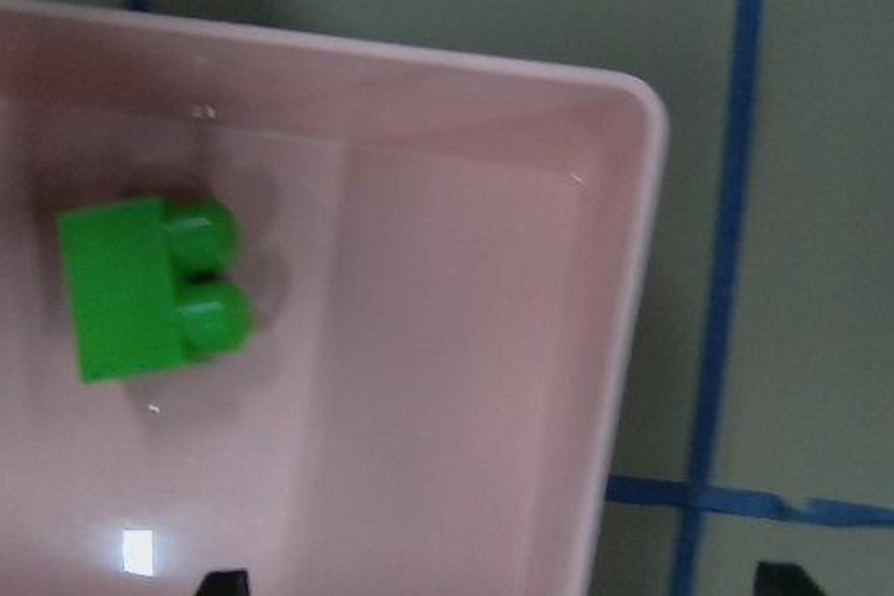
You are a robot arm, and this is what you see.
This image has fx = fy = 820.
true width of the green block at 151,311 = 5 centimetres
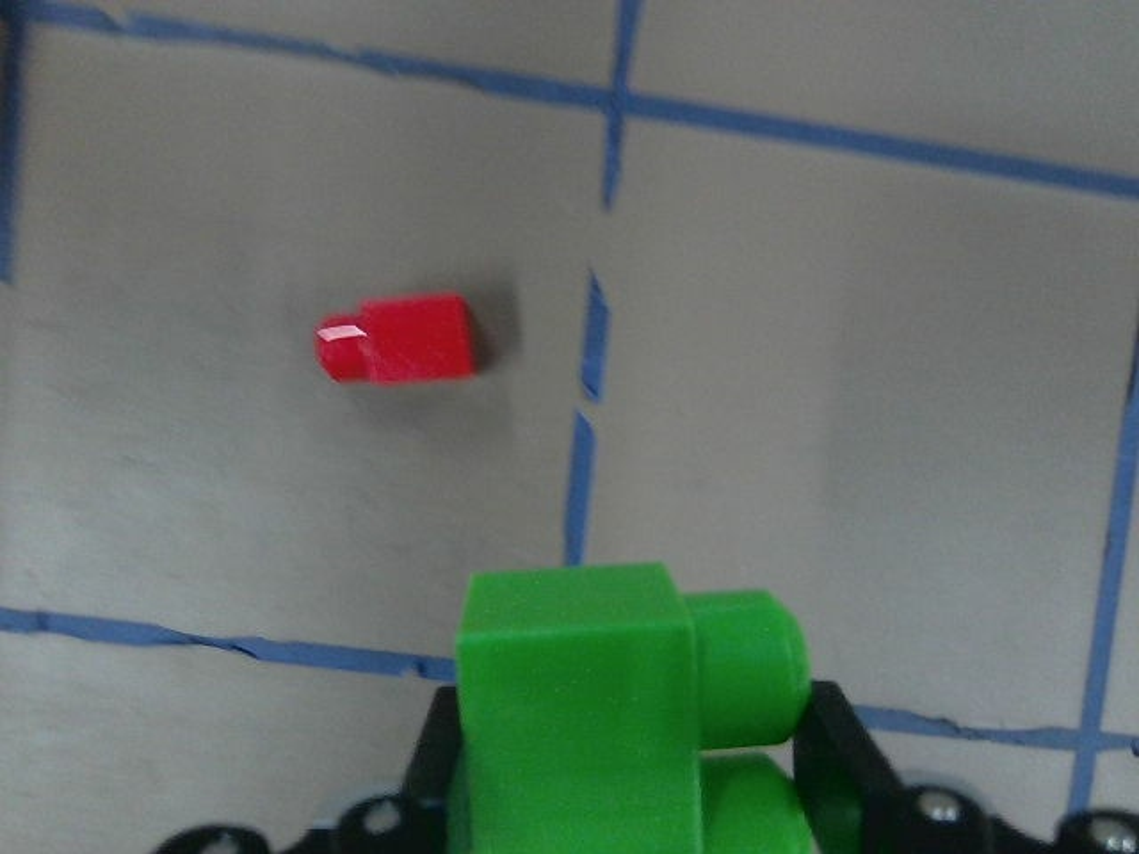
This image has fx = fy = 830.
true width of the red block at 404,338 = 3 centimetres
